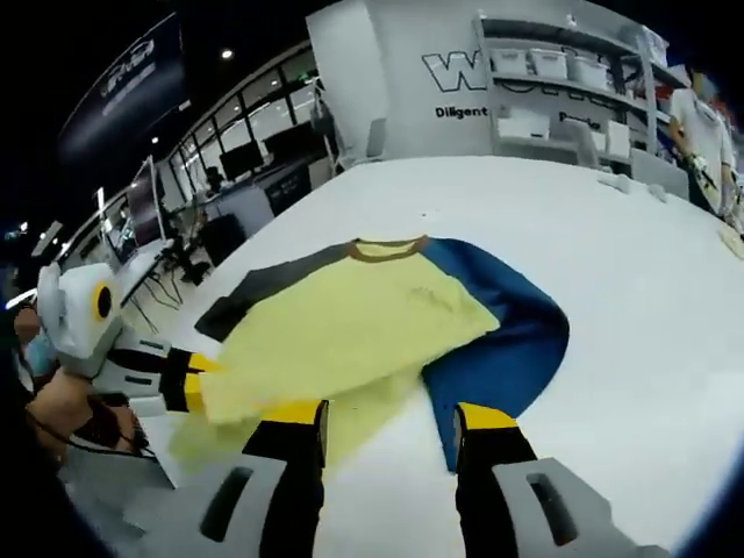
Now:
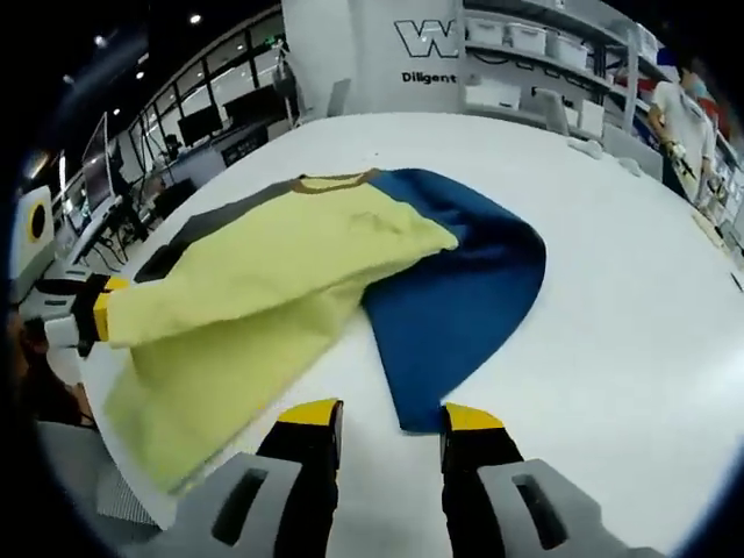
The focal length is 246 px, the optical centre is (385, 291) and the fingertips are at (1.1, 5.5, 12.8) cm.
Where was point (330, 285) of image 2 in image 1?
[393, 371]
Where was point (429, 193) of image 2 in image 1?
[474, 269]
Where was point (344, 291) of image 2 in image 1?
[405, 371]
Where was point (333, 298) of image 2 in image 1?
[395, 377]
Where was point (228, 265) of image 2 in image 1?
[298, 333]
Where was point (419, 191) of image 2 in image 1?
[465, 265]
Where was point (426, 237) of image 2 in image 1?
[473, 319]
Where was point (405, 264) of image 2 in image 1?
[457, 345]
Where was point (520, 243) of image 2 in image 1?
[549, 319]
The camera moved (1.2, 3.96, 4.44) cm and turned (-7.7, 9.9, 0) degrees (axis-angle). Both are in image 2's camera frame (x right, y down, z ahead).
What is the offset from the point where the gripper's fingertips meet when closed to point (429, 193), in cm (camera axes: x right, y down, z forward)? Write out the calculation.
In image 1: (474, 269)
Lens distortion: too large to triangulate
Estimated depth ≈ 24.4 cm
Right of the camera ≈ 4.7 cm
Down from the camera ≈ -10.4 cm
Offset = (right, down, depth) − fingertips = (4.7, -10.4, 24.4) − (1.1, 5.5, 12.8) = (3.6, -15.9, 11.6) cm
Between the fingers? no
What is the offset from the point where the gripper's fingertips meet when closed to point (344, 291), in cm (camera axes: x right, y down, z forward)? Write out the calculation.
In image 1: (405, 371)
Lens distortion: too large to triangulate
Estimated depth ≈ 17.6 cm
Right of the camera = (x − centre x) × depth ÷ focal length = (344 − 385) × 17.6 ÷ 246 = -2.9 cm
Down from the camera = (y − centre y) × depth ÷ focal length = (291 − 291) × 17.6 ÷ 246 = 0.0 cm
Offset = (right, down, depth) − fingertips = (-2.9, 0.0, 17.6) − (1.1, 5.5, 12.8) = (-4.0, -5.5, 4.8) cm
Between the fingers? no
